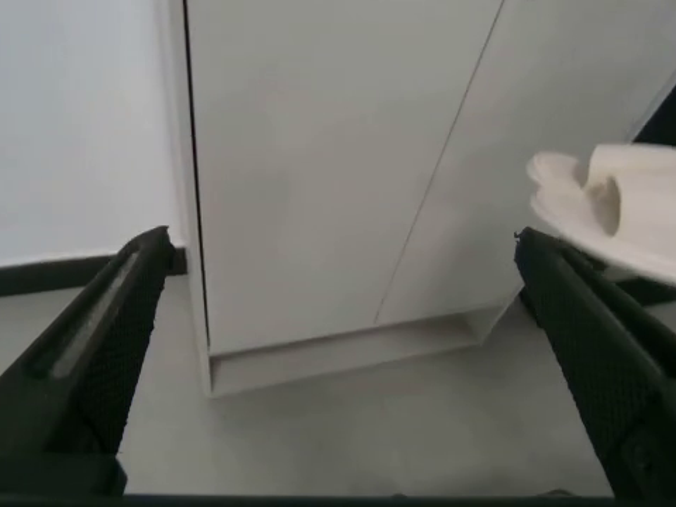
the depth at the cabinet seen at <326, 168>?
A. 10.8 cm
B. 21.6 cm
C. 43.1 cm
C. 43.1 cm
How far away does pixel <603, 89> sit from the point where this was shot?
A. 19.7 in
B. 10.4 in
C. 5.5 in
A. 19.7 in
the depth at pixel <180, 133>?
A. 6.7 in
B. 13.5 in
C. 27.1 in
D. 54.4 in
B. 13.5 in
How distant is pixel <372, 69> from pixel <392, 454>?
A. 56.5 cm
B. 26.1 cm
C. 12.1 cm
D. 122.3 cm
A. 56.5 cm
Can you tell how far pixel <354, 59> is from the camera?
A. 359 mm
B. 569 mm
A. 359 mm
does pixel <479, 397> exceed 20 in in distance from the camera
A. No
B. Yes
B. Yes
